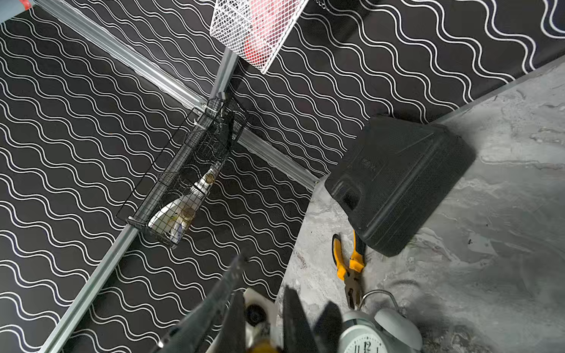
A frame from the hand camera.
Between the surface at (496, 219) and the surface at (18, 301), which is further from where the shot was taken? Answer in JSON.
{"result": "surface at (18, 301)"}
how far away is the surface at (18, 301) from the surface at (516, 161)
Report lengths in inches. Round it. Answer in JSON.
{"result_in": 34}
Measure how far the surface at (90, 31) and the surface at (99, 344) are from each other. Report lengths in inches. Round it. Answer in JSON.
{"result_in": 30}
Does the surface at (174, 227) lie farther from the camera than the surface at (516, 161)? Answer in JSON.
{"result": true}
How far off is the surface at (90, 31) from whoever took this picture? Report lengths in inches. Round it. Answer in JSON.
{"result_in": 27}
Answer this for the image: the surface at (99, 344) closer to the camera than the surface at (281, 21)? Answer in JSON.
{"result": false}
